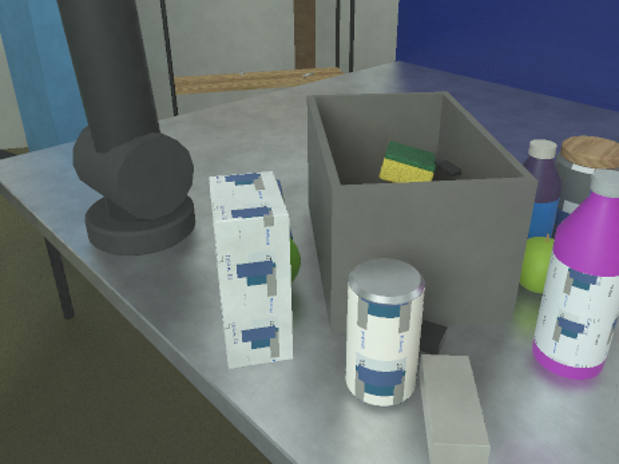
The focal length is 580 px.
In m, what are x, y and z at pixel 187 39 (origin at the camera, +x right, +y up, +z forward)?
(-0.569, 0.901, 2.700)

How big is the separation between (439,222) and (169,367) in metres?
1.09

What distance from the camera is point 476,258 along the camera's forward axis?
0.59m

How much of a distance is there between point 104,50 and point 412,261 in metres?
0.41

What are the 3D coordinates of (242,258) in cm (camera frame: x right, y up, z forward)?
(-5.9, -2.4, 52.2)

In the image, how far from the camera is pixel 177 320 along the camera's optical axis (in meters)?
0.65

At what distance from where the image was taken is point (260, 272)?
0.53m

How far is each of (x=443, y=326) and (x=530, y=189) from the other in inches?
6.58

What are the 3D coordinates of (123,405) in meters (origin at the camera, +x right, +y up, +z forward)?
(-0.427, -0.399, 1.380)

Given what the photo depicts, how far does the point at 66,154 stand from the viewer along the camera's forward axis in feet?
3.48

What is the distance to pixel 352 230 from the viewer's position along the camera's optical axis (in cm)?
56.3

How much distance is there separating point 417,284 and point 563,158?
0.34 metres

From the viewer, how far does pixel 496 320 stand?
0.64 m

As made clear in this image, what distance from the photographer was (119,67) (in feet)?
2.19

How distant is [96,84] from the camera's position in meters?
0.67

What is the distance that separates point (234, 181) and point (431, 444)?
0.966 ft

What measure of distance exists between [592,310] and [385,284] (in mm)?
195

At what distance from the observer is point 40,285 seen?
1.80 m
